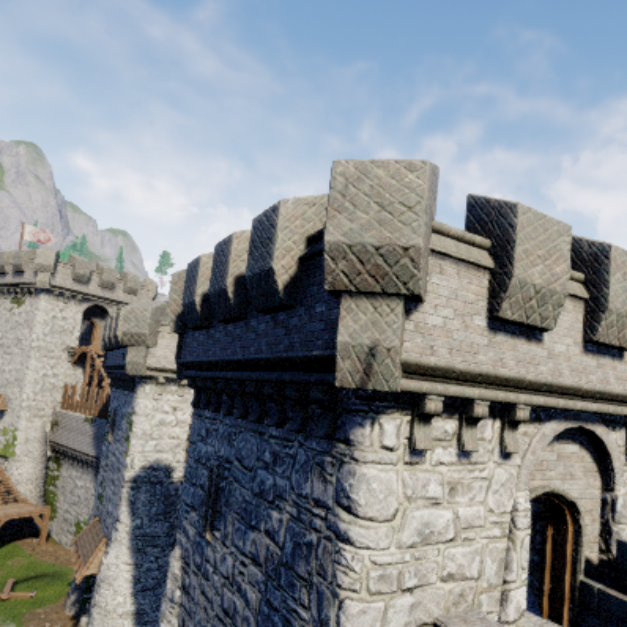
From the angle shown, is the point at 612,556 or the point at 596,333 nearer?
the point at 596,333

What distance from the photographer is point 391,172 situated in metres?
6.88

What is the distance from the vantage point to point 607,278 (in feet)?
28.3

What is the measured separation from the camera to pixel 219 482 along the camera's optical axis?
490 inches

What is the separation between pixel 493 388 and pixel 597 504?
15.4 ft

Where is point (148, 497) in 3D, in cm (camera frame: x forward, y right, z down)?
(2447, -755, 869)

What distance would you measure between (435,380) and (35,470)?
45.6 metres

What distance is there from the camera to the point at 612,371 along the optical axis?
362 inches

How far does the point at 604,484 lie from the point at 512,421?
3.81 m

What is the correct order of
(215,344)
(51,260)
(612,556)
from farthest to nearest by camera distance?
(51,260) > (215,344) > (612,556)

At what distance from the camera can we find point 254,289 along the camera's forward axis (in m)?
9.66

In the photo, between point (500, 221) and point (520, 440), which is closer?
point (500, 221)

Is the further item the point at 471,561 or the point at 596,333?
the point at 596,333

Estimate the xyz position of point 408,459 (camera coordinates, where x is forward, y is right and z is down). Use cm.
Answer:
(742, 147, 223)

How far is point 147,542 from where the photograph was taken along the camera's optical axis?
2402 centimetres

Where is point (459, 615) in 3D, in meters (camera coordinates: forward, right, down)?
(7.45, 2.32, 4.80)

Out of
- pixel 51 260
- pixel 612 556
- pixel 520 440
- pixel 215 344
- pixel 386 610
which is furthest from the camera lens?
pixel 51 260

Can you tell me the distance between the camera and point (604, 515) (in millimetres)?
9747

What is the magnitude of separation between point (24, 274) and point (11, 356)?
7011 millimetres

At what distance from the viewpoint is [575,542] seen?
946 cm

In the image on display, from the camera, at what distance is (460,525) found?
7.75m

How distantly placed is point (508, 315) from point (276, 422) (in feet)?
15.5

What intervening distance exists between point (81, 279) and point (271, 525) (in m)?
43.4
